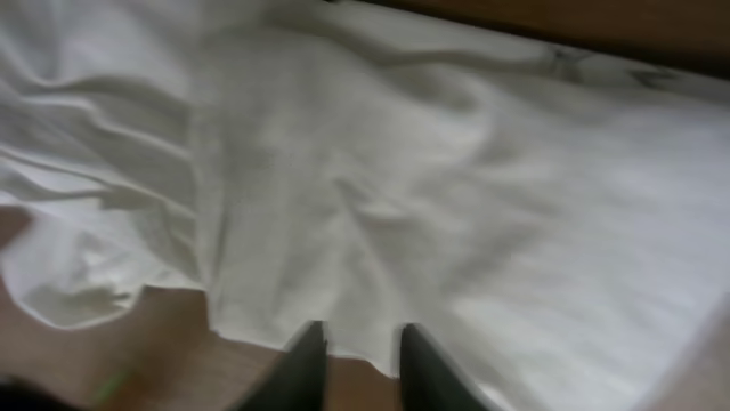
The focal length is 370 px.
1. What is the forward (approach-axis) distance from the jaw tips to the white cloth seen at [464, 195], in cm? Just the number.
5.7
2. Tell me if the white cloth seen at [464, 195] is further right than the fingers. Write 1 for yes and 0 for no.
1
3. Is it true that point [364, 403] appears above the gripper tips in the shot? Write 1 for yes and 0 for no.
0
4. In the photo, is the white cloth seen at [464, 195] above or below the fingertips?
above
